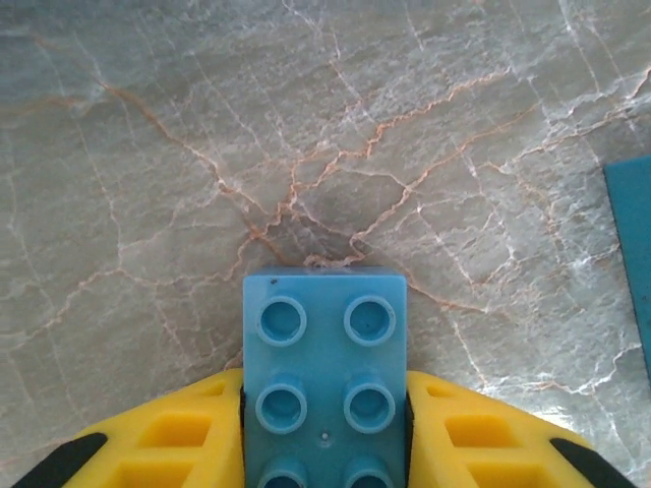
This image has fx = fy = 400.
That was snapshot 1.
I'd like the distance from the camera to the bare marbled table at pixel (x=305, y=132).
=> 9.6 cm.
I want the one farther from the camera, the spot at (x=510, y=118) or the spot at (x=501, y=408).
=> The spot at (x=510, y=118).
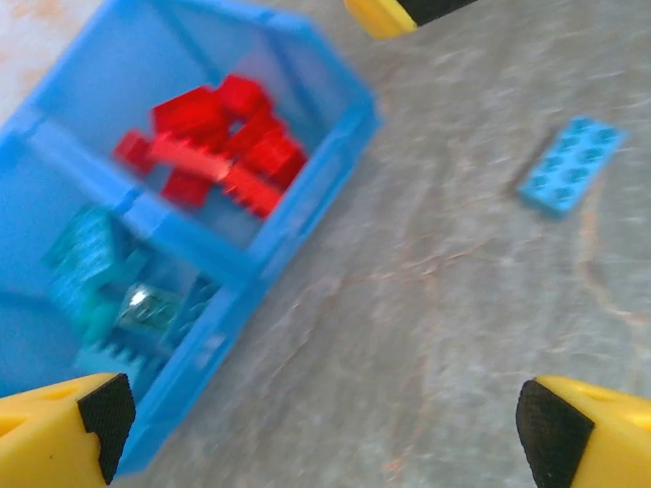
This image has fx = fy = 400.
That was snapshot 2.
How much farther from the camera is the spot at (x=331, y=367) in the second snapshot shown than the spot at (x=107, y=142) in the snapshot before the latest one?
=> 18.6 cm.
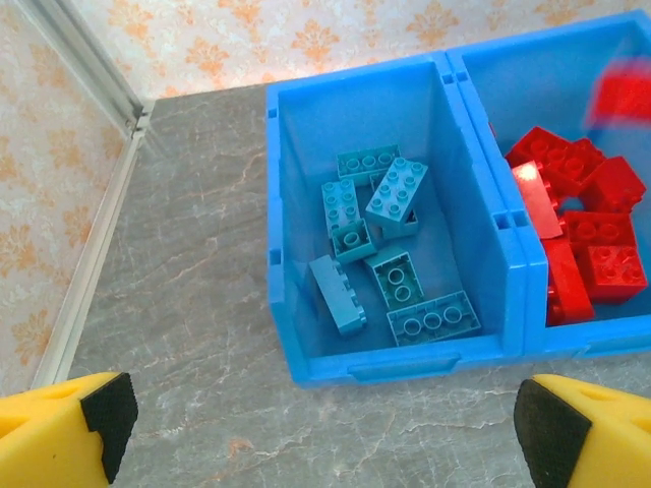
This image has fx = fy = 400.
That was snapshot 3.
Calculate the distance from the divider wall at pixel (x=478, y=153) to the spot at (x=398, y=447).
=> 21.6 cm.
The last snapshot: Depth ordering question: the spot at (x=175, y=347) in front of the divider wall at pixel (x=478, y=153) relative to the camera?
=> No.
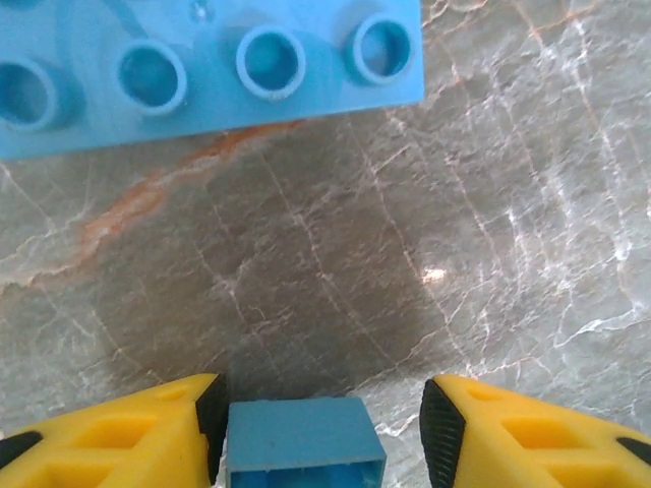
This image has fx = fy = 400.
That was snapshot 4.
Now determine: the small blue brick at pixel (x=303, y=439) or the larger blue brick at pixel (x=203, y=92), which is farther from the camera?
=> The small blue brick.
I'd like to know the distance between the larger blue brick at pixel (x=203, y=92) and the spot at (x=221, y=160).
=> 2.3 cm.
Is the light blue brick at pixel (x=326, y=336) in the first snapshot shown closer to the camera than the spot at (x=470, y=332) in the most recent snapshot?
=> Yes.
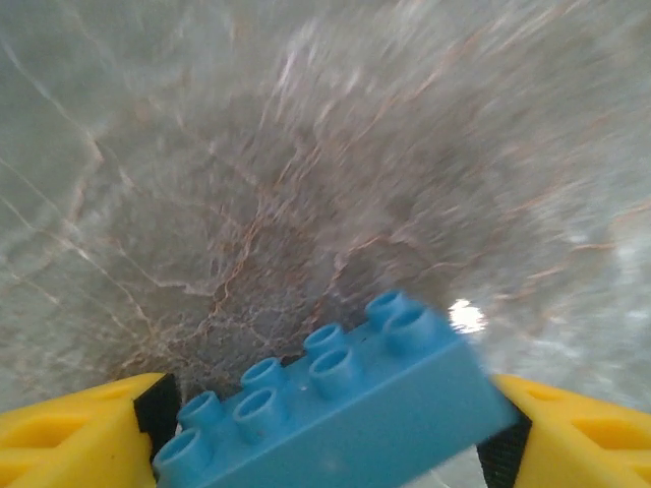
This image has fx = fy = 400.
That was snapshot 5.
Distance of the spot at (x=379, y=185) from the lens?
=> 9.4 cm.
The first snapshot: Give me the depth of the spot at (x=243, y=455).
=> 8.1 cm.
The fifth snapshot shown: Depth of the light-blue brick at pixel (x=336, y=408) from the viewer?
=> 6.5 cm.
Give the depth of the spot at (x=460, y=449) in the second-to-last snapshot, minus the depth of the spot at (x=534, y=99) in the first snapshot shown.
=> -2.6 cm.
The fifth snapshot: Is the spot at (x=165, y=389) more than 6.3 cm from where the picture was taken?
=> Yes.
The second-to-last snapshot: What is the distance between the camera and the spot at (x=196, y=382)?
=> 8.2 cm.
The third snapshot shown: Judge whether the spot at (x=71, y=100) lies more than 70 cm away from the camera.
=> No.
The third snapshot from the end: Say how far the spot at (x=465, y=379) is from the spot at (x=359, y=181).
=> 20.0 cm.
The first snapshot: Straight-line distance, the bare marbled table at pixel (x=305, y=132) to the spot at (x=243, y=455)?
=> 7.3 cm.
